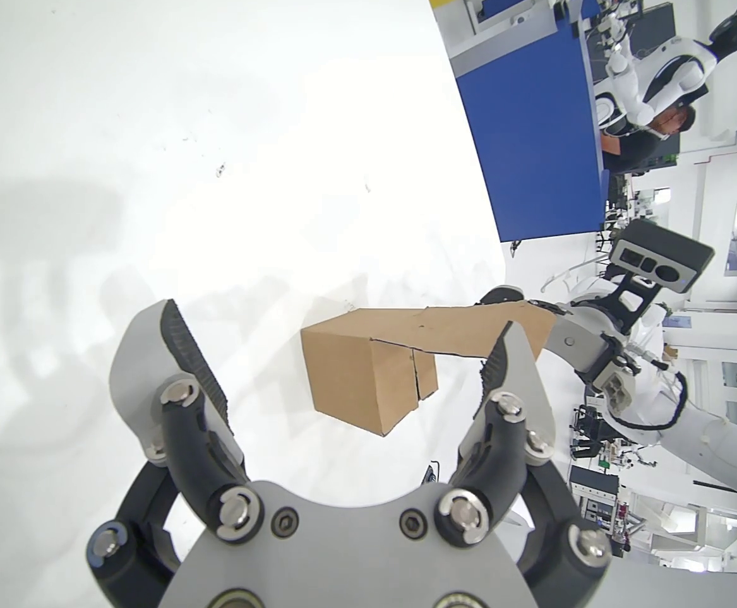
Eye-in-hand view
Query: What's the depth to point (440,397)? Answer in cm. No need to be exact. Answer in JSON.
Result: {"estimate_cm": 45}
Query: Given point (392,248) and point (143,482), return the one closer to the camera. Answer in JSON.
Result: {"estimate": "point (143,482)"}
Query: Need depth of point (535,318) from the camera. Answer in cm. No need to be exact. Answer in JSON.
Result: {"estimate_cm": 20}
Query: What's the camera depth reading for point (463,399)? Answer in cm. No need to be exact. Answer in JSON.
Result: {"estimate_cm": 51}
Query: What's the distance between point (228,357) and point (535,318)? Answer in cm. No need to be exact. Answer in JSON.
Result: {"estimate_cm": 21}
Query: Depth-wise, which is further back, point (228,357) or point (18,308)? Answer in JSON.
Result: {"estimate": "point (228,357)"}
